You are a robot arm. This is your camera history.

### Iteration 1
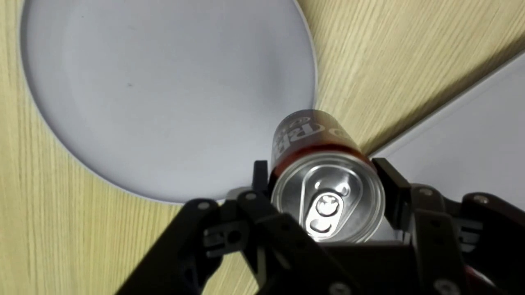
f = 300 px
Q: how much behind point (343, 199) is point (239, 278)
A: Point (239, 278) is 270 millimeters farther back.
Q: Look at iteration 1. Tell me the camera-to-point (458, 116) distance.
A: 297 millimeters, roughly.

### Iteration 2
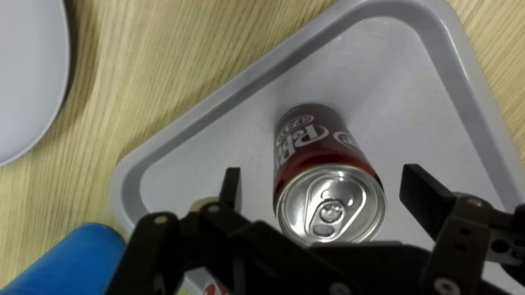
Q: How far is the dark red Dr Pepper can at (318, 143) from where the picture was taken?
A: I'd estimate 159 millimeters.
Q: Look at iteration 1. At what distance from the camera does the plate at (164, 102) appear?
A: Its depth is about 294 millimeters.

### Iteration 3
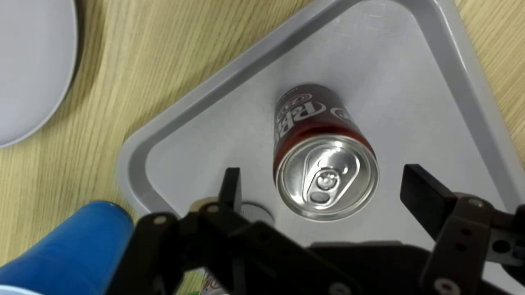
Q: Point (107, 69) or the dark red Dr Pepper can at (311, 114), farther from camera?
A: Point (107, 69), it's more distant.
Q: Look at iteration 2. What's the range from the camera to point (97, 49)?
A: 227 millimeters.
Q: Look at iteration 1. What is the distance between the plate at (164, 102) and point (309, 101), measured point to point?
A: roughly 142 millimeters
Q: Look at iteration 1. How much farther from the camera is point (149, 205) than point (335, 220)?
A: It's 213 millimeters deeper.
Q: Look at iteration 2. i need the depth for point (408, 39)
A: It's about 214 millimeters away.
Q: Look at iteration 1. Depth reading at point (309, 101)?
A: 281 millimeters from the camera.
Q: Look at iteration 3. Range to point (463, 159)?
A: Looks like 265 millimeters.
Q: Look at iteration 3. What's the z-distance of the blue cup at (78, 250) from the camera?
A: Somewhere near 238 millimeters.
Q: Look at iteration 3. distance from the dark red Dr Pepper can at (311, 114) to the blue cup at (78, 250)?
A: About 211 millimeters, straight-line.
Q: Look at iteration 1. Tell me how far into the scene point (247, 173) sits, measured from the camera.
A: 327 millimeters from the camera.
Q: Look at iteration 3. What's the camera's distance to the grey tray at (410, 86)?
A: The depth is 241 millimeters.
